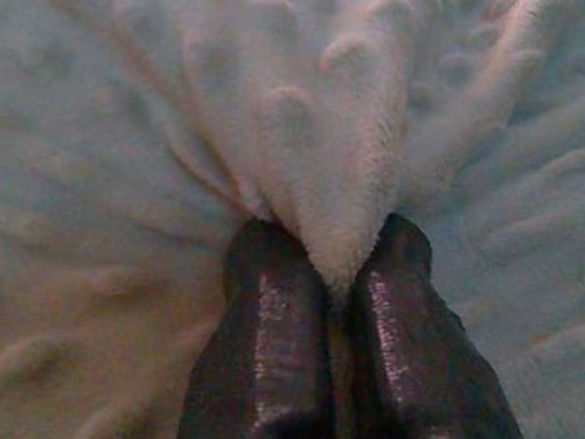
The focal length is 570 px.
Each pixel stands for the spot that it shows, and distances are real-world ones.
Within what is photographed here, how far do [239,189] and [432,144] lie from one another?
3.7 cm

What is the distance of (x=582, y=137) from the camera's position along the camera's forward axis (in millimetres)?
111

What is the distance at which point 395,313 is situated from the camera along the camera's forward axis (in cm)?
7.0

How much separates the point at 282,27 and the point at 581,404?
7.8 centimetres

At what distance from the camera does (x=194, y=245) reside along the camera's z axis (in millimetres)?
96

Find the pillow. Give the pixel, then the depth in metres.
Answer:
(293, 94), 0.091 metres

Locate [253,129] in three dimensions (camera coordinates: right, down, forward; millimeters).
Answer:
(-6, -15, 92)

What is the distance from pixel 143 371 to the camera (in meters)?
0.088

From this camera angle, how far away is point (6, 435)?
0.080 m

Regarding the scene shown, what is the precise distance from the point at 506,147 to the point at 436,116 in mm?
16

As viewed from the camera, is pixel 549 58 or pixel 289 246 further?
pixel 549 58

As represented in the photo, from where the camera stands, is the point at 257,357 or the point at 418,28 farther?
the point at 418,28

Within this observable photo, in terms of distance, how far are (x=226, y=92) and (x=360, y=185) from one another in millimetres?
29

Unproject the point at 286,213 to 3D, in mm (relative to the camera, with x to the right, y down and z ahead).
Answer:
(-1, -1, 85)

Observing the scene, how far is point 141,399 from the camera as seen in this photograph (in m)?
0.085

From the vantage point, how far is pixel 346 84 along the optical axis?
0.095 meters

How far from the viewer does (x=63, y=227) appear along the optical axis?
3.78 inches

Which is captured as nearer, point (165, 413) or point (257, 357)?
point (257, 357)
